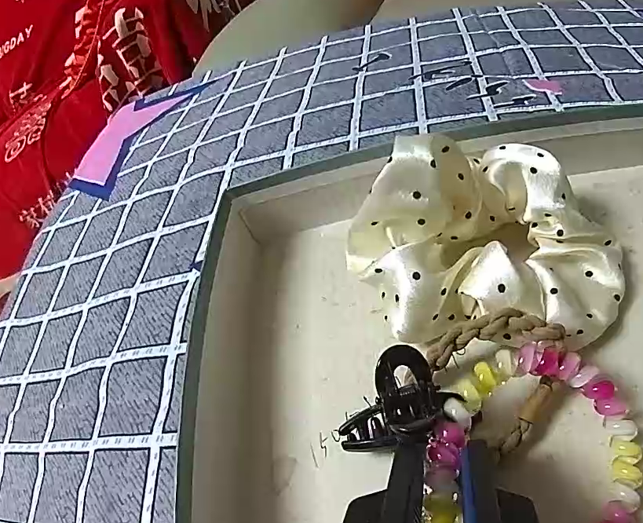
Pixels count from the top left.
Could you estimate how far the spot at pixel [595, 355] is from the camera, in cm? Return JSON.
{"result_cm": 13.9}
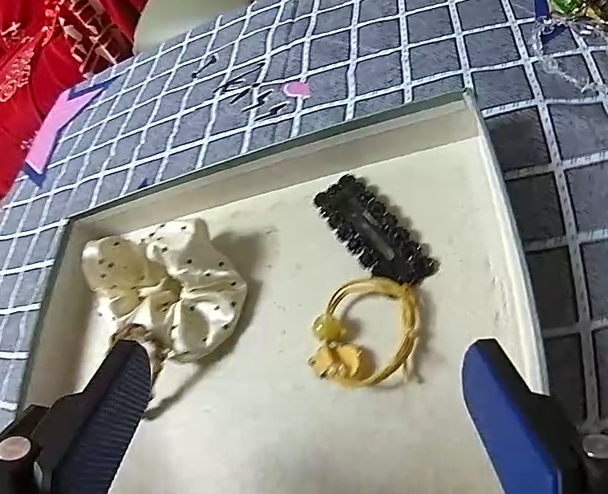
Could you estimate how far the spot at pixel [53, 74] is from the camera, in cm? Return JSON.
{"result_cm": 103.8}
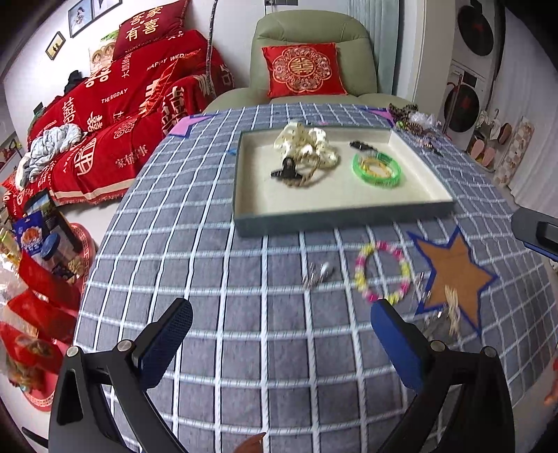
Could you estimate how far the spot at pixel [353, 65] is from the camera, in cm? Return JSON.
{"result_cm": 90.9}
